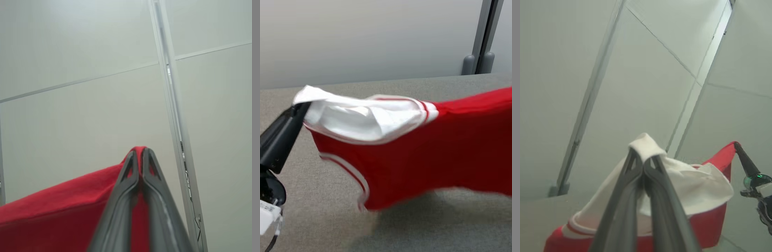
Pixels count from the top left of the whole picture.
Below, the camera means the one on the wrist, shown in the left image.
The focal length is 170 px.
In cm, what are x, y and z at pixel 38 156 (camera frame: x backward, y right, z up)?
(-94.8, -46.6, -16.5)

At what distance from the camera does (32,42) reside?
111.0 cm

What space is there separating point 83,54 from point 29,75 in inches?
13.80

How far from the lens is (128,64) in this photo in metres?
0.912

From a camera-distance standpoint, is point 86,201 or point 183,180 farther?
point 183,180

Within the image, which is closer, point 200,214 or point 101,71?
point 200,214

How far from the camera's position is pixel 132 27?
3.087 feet

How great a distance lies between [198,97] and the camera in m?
0.798

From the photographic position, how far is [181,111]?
31.81 inches

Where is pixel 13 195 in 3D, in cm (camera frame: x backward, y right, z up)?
(-94.0, -60.3, -37.6)

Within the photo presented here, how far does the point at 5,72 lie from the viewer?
1130 mm

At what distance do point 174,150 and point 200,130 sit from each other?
152 millimetres

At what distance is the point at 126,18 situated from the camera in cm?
96.1

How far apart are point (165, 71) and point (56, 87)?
0.601m

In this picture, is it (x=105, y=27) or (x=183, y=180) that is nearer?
(x=183, y=180)

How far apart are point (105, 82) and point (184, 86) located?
0.402 metres

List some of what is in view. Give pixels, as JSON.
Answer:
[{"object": "garment", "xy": [39, 217]}]

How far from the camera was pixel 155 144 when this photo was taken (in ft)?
2.659
